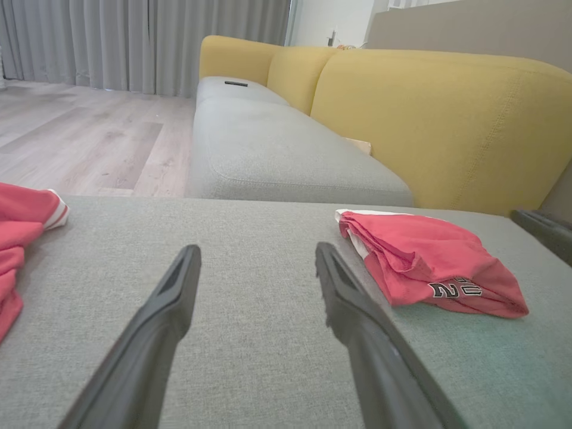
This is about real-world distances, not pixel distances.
The distance of the spot at <308, 381> from the spot at <8, 294> is about two hundred forty-three millimetres.
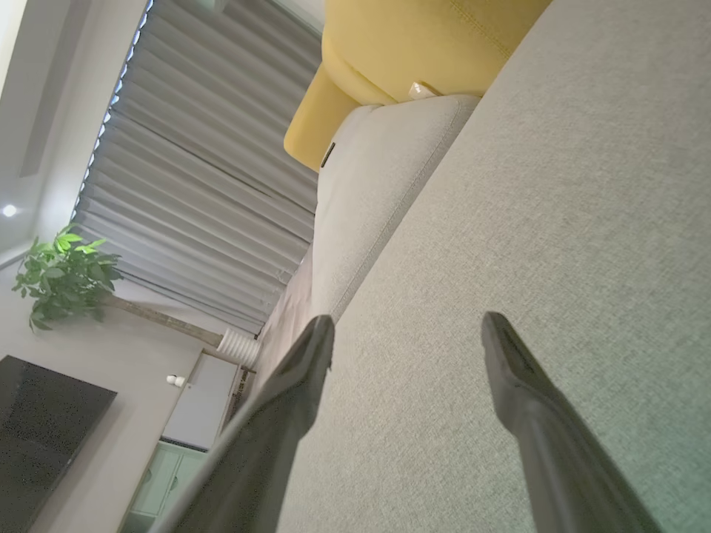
The distance of the spot at <208, 361> from the spot at <69, 511> is about one thousand two hundred eighty-four millimetres.
